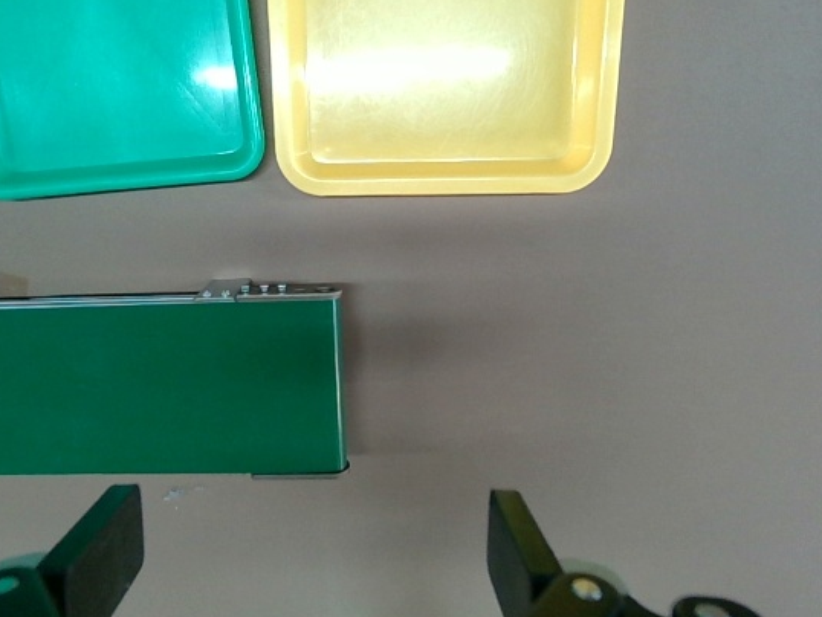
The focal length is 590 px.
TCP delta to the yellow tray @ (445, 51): Right: 8.2 centimetres, up: 21.4 centimetres and forward: 33.5 centimetres
